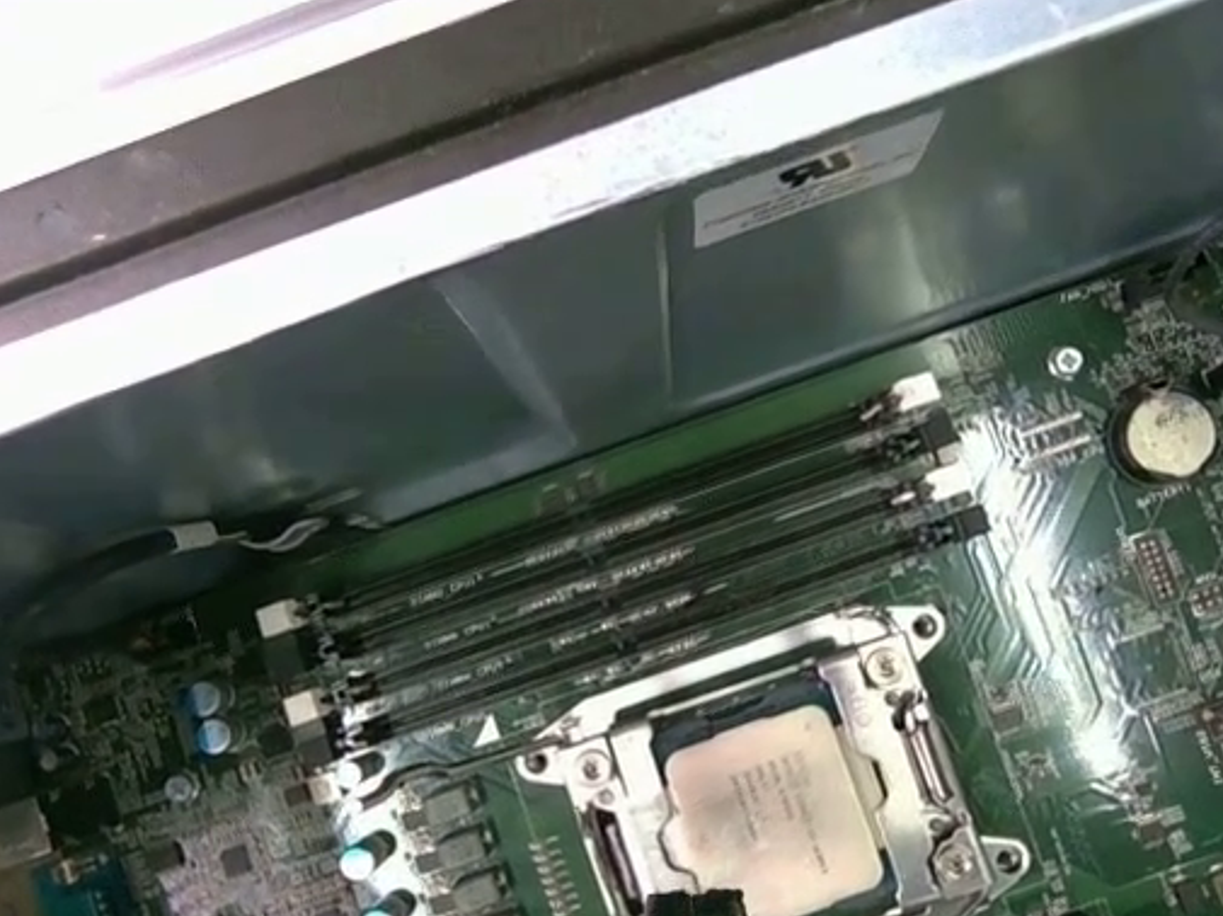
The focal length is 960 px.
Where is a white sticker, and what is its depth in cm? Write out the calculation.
Location: (885, 156)
Opposite edges: (695, 221), (931, 139)
Size in the image = sqrt((931 - 695)^2 + (221 - 139)^2) = 250 px
Actual size: about 3.0 cm
Distance from the camera = focal length * actual size / size in the image = 960 * 3.0 / 250 = 11.5 cm
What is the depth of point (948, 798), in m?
0.213
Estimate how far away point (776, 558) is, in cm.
22.2
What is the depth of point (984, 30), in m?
0.075
